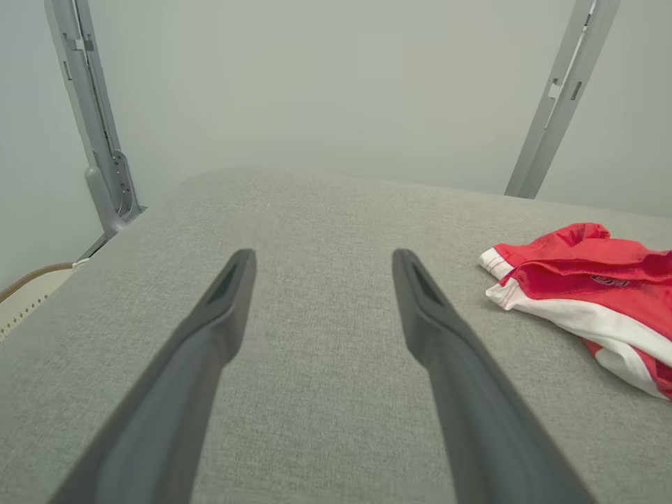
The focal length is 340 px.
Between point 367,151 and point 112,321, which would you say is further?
point 367,151

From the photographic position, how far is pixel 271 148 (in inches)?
31.55

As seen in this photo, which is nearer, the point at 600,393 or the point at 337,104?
the point at 600,393

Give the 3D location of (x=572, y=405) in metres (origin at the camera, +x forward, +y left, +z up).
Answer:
(0.236, -0.157, -0.103)

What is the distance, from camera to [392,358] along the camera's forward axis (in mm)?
252

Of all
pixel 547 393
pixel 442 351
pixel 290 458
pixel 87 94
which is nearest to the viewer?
pixel 442 351

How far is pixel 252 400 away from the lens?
220mm

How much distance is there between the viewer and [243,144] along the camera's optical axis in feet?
2.628

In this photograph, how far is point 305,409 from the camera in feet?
0.718

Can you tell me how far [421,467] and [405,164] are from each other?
0.689 meters

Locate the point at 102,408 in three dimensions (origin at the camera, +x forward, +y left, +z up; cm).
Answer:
(20.7, 14.9, -10.0)

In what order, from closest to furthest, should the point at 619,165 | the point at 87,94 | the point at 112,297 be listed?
the point at 112,297 < the point at 87,94 < the point at 619,165

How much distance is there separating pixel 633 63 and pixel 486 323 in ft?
2.320

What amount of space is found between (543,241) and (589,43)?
570 mm

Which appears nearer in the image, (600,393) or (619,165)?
(600,393)

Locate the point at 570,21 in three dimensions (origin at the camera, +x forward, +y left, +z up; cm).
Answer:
(61.5, -42.9, 42.1)

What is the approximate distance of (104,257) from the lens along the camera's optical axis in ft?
1.076

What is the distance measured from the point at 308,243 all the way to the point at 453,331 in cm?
28.0

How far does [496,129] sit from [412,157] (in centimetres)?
18.0

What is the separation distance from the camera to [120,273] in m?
0.306

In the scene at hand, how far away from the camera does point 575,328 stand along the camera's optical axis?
0.881ft

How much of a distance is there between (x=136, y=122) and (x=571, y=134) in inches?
38.96

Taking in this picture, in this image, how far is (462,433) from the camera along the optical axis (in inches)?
2.54
